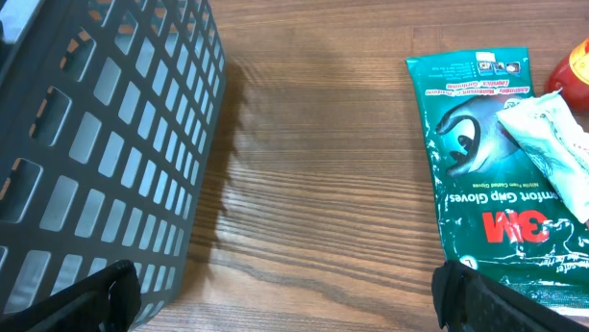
depth from camera for point column 62, row 270
Report lengths in centimeters.
approx. 16.2 cm
Find the distance between point column 118, row 135 and the camera. Report lengths in centimeters.
approx. 19.5 cm
what is distance of point column 532, row 141 to the camera
Report lengths in centimeters.
approx. 31.5 cm
